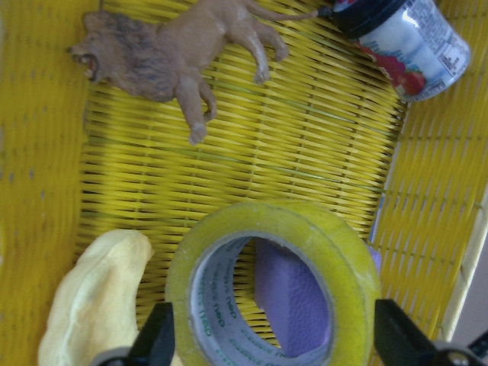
> In the eye-in-hand camera, how far vertically is the toy lion from the gripper's approach line in inches? Answer in JSON. Use signs: + is up.
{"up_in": 4.5}
> In the eye-in-hand camera, how far vertically is the small jar from the gripper's approach line in inches? Answer in JSON. Use signs: + is up.
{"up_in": 5.4}
> How deep is the toy lion relative to the fingertips, in the gripper's pointing direction in inches? Answer in JSON.
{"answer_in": 0.9}
> Where does the small jar sit laterally compared with the fingertips in inches? Answer in JSON. Count left as positive.
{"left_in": -3.3}
> Would you say the toy lion is left or right of the gripper? Answer in JSON.
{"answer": "left"}
> Along the direction of approach, how far does the small jar lie ahead of the tips in inches? Answer in JSON.
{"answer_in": 2.5}
